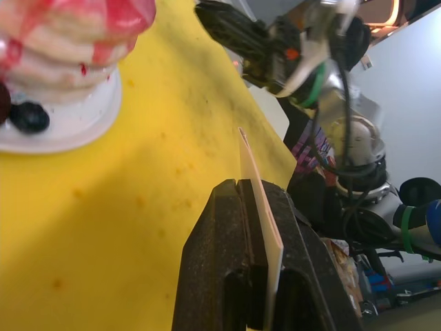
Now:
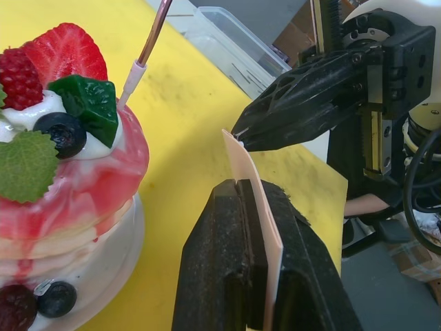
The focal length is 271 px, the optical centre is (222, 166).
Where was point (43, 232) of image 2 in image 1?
[54, 6]
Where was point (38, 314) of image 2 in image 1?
[8, 122]
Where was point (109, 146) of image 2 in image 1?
out of view
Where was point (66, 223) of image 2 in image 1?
[78, 12]
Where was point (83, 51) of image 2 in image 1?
out of view
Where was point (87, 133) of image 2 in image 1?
out of view
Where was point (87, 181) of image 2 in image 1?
out of view
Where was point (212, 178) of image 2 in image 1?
[186, 104]
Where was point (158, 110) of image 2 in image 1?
hidden
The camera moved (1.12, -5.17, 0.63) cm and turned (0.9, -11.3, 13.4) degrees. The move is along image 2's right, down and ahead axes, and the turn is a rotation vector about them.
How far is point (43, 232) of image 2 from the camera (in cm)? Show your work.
Same point in image 1: (54, 6)
Lens distortion: small
With the camera's turn undone = (54, 6) rotated by (-0.9, 11.3, -13.4) degrees = (94, 60)
Shift in y = 60 - 232 = -172 px
Pixels from centre = 60 - 166 = -106 px
Depth = (focal length * move down - pixels from centre * move ahead) / shift = (271 * (-5.17) - (-106) * 0.63) / (-172) = (-1401.07 - (-66.78)) / (-172) = -1334.29 / (-172) = 7.8 cm
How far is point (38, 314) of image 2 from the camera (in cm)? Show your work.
Same point in image 1: (8, 122)
Lens distortion: small
With the camera's turn undone = (8, 122) rotated by (-0.9, 11.3, -13.4) degrees = (81, 170)
Shift in y = 170 - 314 = -144 px
Pixels from centre = 170 - 166 = 4 px
Depth = (focal length * move down - pixels from centre * move ahead) / shift = (271 * (-5.17) - 4 * 0.63) / (-144) = (-1401.07 - 2.52) / (-144) = -1403.59 / (-144) = 9.7 cm
